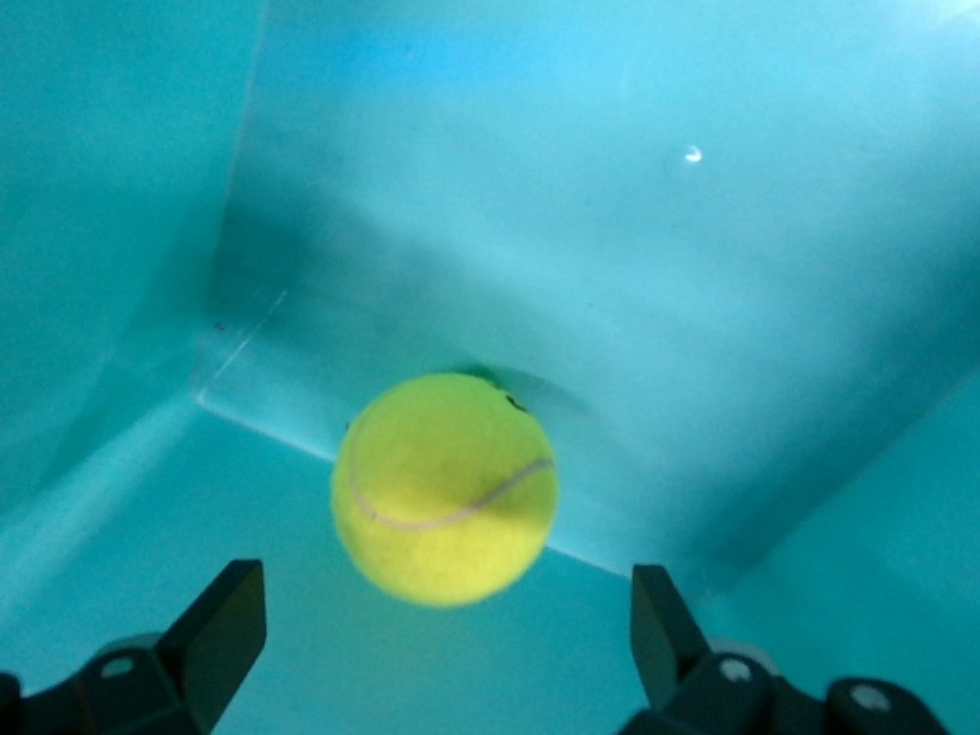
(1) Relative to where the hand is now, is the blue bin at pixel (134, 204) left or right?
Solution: left
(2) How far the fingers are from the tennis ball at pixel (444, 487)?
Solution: 2.3 centimeters
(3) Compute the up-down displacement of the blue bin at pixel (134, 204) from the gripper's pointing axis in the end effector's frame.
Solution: 9.5 centimeters up
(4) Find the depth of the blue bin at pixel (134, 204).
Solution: 14.1 centimeters
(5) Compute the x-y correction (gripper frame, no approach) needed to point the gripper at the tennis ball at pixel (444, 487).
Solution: 0.3 centimeters left, 2.2 centimeters up
